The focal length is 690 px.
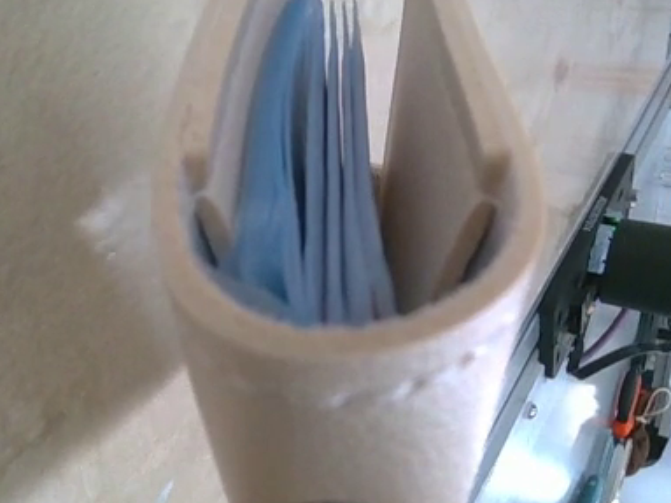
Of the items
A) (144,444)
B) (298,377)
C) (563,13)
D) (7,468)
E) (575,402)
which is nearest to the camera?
(298,377)

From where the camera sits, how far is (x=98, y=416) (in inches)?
5.21

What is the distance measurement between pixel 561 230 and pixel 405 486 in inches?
16.09

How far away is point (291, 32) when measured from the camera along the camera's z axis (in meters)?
0.076

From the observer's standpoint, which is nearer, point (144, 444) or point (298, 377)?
point (298, 377)

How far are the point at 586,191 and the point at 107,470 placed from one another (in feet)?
1.310

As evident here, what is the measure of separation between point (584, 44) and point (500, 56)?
5.26 inches

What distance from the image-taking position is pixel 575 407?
23.14 inches

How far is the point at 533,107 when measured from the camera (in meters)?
0.327

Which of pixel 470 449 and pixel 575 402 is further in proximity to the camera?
pixel 575 402

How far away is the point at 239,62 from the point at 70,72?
0.067 m

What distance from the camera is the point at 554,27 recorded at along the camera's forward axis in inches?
13.06

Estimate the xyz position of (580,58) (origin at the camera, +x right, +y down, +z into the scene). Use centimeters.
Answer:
(13.5, -10.5, 38.3)

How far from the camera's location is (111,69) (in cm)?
12.1

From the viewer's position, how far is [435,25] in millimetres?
64

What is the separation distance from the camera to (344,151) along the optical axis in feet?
0.222

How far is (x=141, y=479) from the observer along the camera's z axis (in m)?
0.145

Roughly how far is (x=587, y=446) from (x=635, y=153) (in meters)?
0.313

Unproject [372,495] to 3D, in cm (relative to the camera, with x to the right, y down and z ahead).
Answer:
(0.2, 1.5, 4.2)

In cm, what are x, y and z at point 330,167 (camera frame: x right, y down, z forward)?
(0.0, -0.8, 6.5)

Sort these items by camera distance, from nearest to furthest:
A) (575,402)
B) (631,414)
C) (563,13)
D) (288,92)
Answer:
1. (288,92)
2. (563,13)
3. (575,402)
4. (631,414)

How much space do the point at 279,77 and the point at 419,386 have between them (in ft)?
0.136

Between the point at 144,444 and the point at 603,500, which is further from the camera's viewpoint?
the point at 603,500
